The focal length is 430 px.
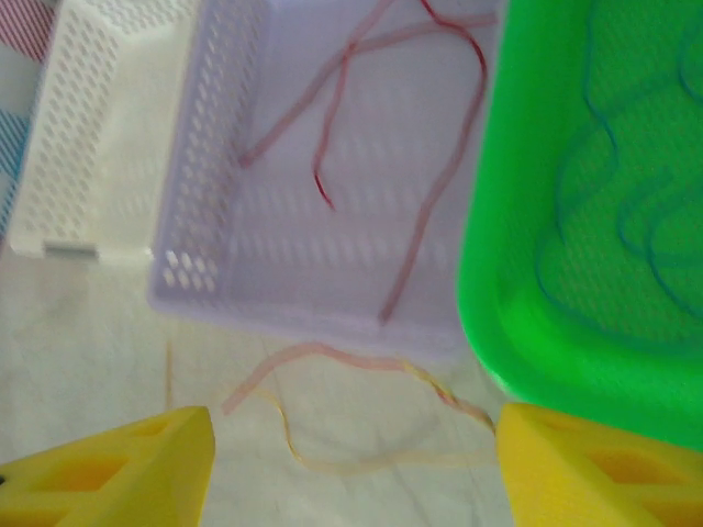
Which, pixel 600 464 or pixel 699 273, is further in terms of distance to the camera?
pixel 699 273

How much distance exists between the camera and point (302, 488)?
0.347m

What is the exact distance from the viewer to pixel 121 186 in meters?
0.496

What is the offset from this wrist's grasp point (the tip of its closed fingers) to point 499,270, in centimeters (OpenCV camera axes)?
(7.8, -3.2, 13.2)

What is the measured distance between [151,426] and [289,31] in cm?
43.4

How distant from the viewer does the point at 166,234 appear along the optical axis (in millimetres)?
351

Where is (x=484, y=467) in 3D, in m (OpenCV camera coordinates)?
(0.095, 0.139, 0.294)

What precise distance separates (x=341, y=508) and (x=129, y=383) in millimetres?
258

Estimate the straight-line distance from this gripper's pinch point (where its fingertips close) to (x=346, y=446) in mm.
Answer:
267

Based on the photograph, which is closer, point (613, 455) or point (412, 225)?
point (613, 455)

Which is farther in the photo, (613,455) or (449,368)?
(449,368)

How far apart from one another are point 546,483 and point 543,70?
0.850 feet

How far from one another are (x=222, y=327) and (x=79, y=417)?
8.52 inches

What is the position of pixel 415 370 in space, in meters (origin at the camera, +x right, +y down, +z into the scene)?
(0.052, 0.079, 0.324)

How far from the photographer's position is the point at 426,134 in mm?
348

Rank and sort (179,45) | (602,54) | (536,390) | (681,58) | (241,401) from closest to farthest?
(536,390)
(681,58)
(602,54)
(241,401)
(179,45)

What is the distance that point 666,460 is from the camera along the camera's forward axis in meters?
0.066

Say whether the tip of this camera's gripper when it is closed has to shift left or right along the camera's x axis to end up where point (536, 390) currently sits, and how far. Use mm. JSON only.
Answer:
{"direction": "right", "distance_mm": 88}

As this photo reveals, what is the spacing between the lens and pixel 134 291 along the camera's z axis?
464mm

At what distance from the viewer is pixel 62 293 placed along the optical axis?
517 millimetres

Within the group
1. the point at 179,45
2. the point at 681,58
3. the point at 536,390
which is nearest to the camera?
the point at 536,390

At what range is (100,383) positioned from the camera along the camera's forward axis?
46.4cm

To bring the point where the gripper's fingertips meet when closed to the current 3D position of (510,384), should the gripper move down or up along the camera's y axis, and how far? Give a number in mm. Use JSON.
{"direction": "down", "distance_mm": 23}

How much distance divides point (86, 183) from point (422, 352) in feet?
1.404

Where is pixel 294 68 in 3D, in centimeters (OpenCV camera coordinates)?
(-5.0, -19.1, 41.7)

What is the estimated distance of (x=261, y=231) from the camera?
40.2cm

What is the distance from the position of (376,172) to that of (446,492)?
249 mm
